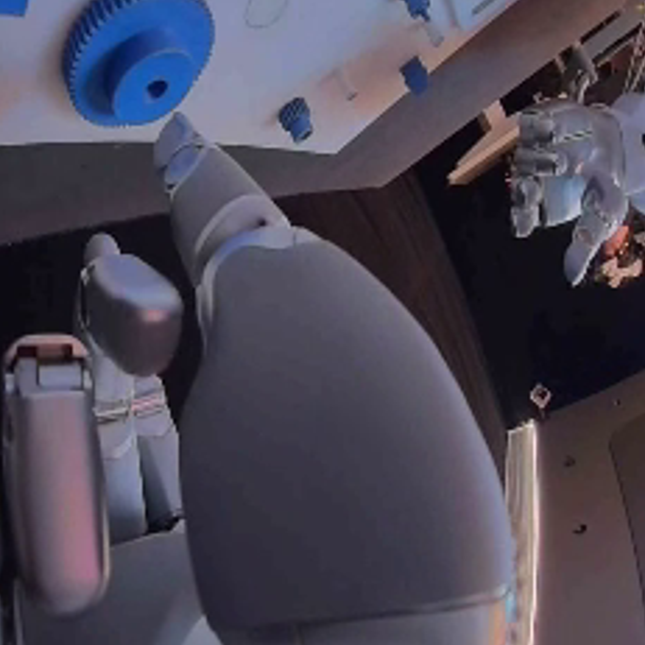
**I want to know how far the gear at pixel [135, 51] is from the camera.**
Around 102 millimetres.

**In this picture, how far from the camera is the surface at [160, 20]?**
The camera is 104 millimetres from the surface at [160, 20].

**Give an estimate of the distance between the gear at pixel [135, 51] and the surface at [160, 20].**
It comes to 13 millimetres.

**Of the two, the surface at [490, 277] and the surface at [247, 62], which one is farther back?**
The surface at [490, 277] is further away.

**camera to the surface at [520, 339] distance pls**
It's about 2861 millimetres away.

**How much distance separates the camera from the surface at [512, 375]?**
It's about 2853 millimetres away.

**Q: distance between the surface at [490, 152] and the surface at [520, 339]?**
Somewhere around 1672 millimetres.

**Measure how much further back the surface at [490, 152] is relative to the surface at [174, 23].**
Looks like 1455 millimetres.

